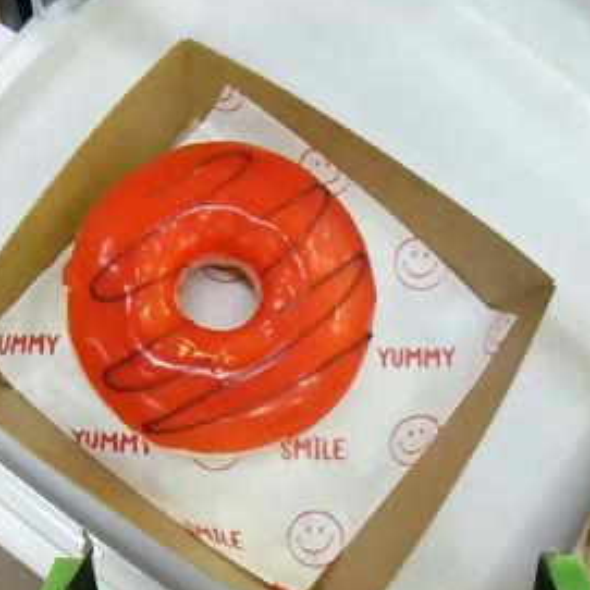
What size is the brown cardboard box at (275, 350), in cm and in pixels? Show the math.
Actual size ~ 14.7 cm
Opposite edges: (43, 195), (457, 471)
Size in the image = sqrt((457 - 43)**2 + (471 - 195)**2) = 498 px
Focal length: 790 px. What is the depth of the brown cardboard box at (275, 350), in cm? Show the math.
Depth = focal length * actual size / size in the image = 790 * 14.7 / 498 = 23.3 cm
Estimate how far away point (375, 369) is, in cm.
24.1
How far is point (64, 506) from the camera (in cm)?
22.0
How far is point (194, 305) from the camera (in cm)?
23.5
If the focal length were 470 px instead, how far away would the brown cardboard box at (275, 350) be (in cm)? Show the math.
Depth = focal length * actual size / size in the image = 470 * 14.7 / 498 = 13.9 cm
